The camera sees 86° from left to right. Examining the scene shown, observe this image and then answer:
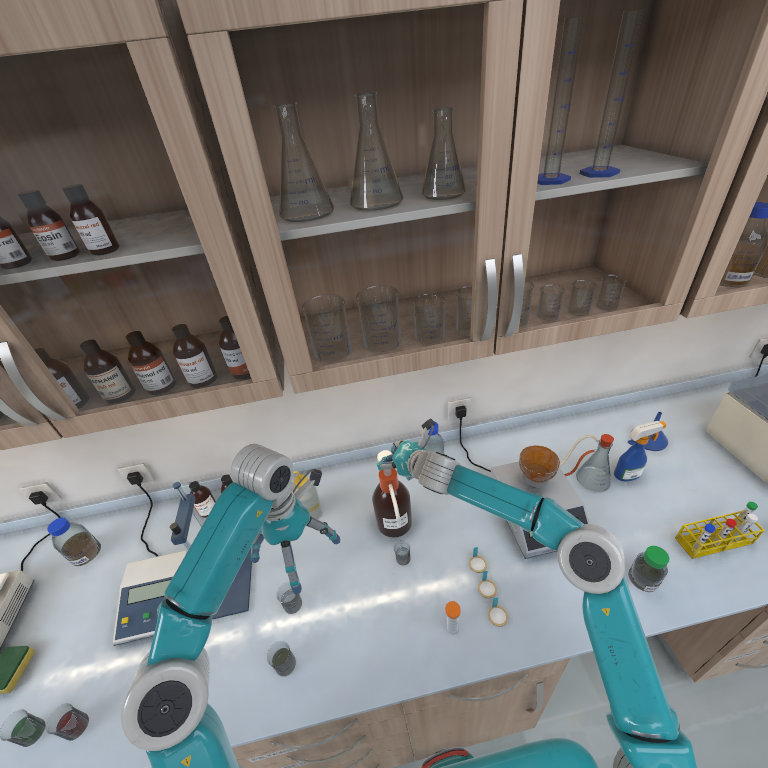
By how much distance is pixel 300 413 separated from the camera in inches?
52.65

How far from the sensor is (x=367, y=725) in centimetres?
105.6

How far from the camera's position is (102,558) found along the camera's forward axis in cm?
127.9

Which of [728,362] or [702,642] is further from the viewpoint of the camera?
[728,362]

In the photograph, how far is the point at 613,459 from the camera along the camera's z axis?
1390mm

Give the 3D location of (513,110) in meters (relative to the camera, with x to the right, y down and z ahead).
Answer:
(0.199, -0.421, 0.631)

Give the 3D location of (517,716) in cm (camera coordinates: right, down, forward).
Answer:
(42.5, 105.9, 130.5)

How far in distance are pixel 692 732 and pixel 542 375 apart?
1.421 meters

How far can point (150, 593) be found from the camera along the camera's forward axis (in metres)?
1.119

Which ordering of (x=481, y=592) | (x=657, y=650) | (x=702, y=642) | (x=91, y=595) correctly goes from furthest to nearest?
(x=657, y=650) > (x=702, y=642) > (x=91, y=595) > (x=481, y=592)

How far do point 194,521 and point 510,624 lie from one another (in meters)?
1.010

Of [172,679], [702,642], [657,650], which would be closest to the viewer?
[172,679]

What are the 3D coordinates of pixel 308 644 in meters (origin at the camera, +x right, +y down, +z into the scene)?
(-0.190, 0.657, 1.033)

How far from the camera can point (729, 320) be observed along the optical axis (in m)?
1.450

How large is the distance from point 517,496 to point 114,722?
3.477 ft

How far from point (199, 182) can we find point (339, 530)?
101.8 centimetres

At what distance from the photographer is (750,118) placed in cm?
70.7

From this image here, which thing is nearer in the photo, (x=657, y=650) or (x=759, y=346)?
(x=759, y=346)

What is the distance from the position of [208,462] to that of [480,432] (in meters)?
0.971

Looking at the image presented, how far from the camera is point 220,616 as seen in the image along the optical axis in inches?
43.30

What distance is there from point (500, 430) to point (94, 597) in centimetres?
139.6

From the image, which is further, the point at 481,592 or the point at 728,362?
the point at 728,362

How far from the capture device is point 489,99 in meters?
0.616
